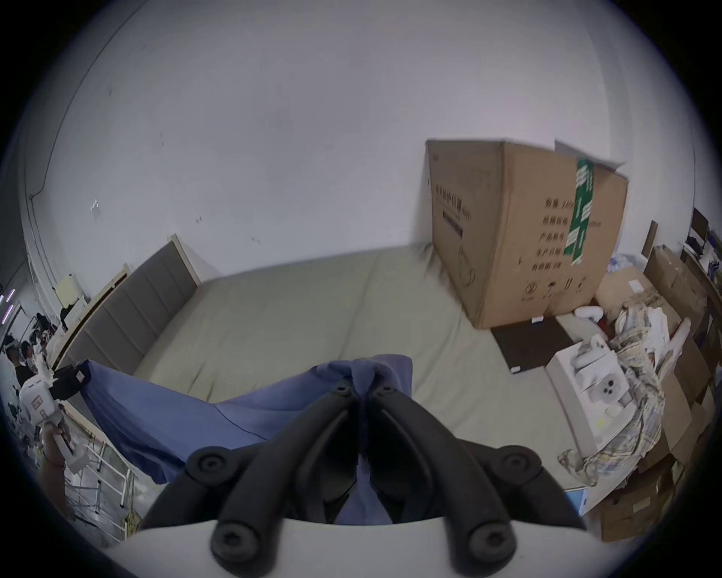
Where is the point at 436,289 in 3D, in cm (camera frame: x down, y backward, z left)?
(0.2, -74.5, -27.3)

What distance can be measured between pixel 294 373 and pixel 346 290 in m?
0.383

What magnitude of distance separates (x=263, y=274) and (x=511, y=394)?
1173mm

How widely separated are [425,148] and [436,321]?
0.745 m

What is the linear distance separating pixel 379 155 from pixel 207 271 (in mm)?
1246

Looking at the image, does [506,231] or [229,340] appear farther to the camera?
[229,340]

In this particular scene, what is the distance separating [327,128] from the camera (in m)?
0.746

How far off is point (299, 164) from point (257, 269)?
2.086 ft

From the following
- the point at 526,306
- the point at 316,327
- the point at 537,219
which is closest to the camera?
the point at 537,219

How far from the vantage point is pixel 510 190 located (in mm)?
333

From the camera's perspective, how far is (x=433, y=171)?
0.799 m

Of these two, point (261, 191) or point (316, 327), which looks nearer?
point (316, 327)

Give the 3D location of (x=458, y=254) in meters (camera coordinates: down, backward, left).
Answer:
(-0.118, -0.678, -0.335)

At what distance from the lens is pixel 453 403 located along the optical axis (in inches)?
16.30

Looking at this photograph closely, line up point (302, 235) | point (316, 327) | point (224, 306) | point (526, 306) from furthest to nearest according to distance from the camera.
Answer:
point (302, 235) → point (224, 306) → point (316, 327) → point (526, 306)

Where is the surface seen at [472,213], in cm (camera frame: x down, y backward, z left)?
(-20.8, -51.6, -30.7)

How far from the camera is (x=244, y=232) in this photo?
1.035m

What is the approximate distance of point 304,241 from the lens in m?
1.071

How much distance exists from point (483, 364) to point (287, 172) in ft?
3.475

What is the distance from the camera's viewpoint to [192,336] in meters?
0.751

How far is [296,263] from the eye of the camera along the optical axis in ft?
3.634

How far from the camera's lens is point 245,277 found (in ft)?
3.587

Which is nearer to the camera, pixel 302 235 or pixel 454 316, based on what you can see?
pixel 454 316
